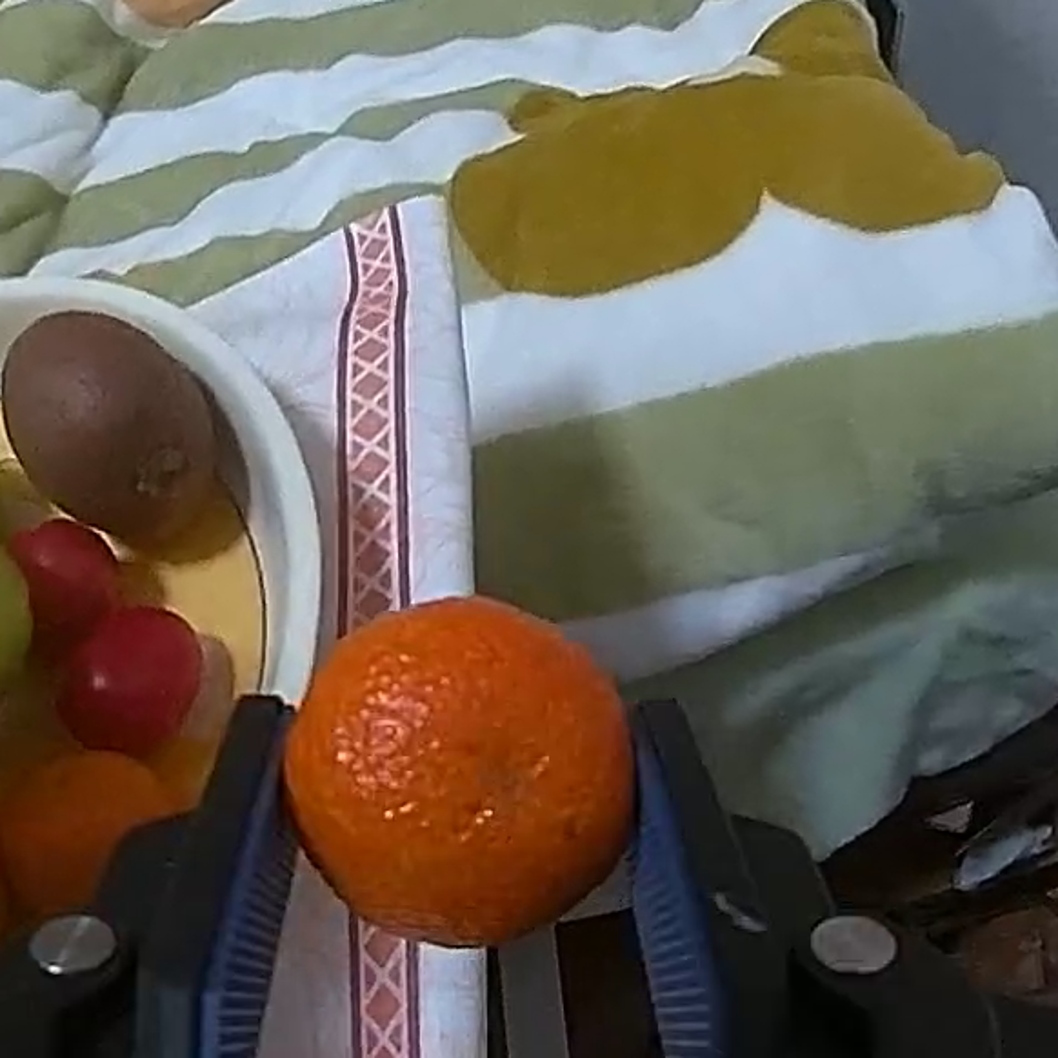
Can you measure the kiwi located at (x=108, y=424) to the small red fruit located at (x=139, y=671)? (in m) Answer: 0.052 metres.
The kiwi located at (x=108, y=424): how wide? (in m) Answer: 0.042 metres.
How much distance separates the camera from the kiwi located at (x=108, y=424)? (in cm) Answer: 22.5 centimetres.
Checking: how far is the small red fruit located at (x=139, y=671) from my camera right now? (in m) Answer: 0.216 metres.
